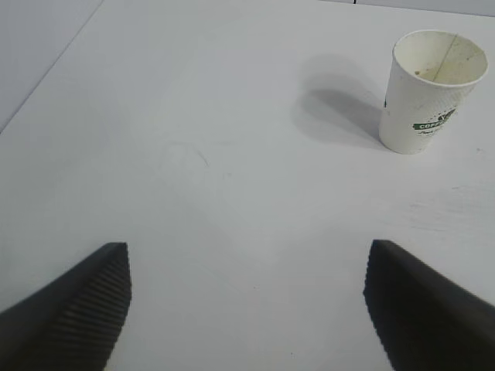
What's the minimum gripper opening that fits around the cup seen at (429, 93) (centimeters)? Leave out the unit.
8.2

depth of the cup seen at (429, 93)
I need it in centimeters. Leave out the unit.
37.9

